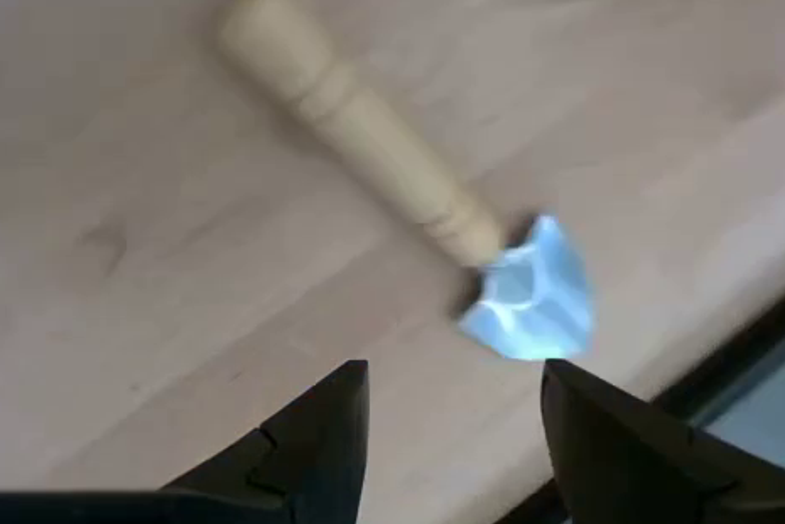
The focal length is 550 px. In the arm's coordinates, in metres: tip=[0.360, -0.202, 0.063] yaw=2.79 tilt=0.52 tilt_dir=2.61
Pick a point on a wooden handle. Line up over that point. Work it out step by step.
Wooden handle: at (274, 39)
Where the gripper would land: (324, 266)
Offset right in the picture ≈ -0.011 m
Offset up in the picture ≈ 0.061 m
Picture right, in the arm's axes = (cos(yaw), sin(yaw)) = (cos(2.79), sin(2.79)) = (-0.939, 0.344)
Picture up, in the arm's axes = (-sin(yaw), cos(yaw)) = (-0.344, -0.939)
Move = offset right × picture right + offset up × picture up = -0.011 × (-0.939, 0.344) + 0.061 × (-0.344, -0.939) = (-0.011, -0.061) m
New position = tip + move = (0.360, -0.202) + (-0.011, -0.061) = (0.349, -0.263) m
Length of the move = √((-0.011)² + (-0.061)²) = 0.062 m
Lined up before the move (within 0.02 m)? 0.062 ≥ 0.02, so no
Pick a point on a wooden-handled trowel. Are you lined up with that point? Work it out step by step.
Wooden-handled trowel: at (525, 318)
Where the gripper would land: (324, 266)
Offset right in the picture ≈ 0.075 m
Offset up in the picture ≈ -0.034 m
Picture right, in the arm's axes = (cos(yaw), sin(yaw)) = (cos(2.79), sin(2.79)) = (-0.939, 0.344)
Picture up, in the arm's axes = (-sin(yaw), cos(yaw)) = (-0.344, -0.939)
Move = offset right × picture right + offset up × picture up = 0.075 × (-0.939, 0.344) + (-0.034) × (-0.344, -0.939) = (-0.059, 0.058) m
New position = tip + move = (0.360, -0.202) + (-0.059, 0.058) = (0.301, -0.144) m
Length of the move = √((-0.059)² + 0.058²) = 0.083 m
Lined up (within 0.02 m)? 0.083 ≥ 0.02, so no
